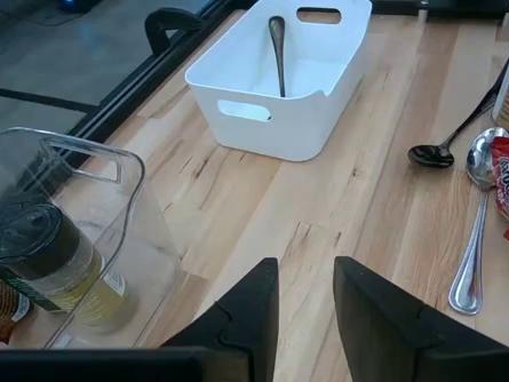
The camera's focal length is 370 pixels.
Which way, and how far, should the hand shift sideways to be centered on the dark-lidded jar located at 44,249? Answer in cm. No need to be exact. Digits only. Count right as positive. -15
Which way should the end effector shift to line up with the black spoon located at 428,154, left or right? right
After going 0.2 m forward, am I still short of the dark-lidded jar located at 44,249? no
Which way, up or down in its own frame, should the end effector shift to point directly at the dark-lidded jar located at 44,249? down
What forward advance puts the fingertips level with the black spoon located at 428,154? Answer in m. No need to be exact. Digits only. 0.24
